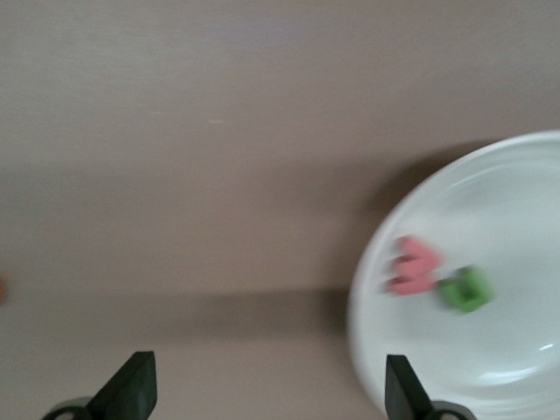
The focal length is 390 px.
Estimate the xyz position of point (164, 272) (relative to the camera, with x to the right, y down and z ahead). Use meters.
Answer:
(-0.070, 0.038, 0.241)

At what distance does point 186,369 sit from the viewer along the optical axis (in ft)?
0.844

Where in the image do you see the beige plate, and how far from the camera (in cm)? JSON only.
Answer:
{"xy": [540, 381], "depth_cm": 24.0}

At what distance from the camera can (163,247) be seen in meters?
0.238

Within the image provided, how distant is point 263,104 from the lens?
0.215 meters

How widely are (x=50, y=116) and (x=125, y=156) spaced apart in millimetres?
46

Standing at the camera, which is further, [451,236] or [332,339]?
[332,339]

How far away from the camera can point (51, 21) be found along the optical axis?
0.212 metres

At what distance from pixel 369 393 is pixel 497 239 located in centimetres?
12.8

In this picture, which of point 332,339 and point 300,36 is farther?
point 332,339

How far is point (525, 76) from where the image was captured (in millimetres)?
203

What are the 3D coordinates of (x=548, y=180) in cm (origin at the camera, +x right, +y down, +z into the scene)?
(14.8, -1.6, 20.7)

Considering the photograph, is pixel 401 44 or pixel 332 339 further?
pixel 332 339

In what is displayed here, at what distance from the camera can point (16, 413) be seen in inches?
10.77

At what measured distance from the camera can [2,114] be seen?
0.225 metres

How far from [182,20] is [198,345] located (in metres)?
0.192

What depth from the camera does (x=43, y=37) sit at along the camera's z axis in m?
0.214

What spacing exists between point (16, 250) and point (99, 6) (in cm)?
15.1
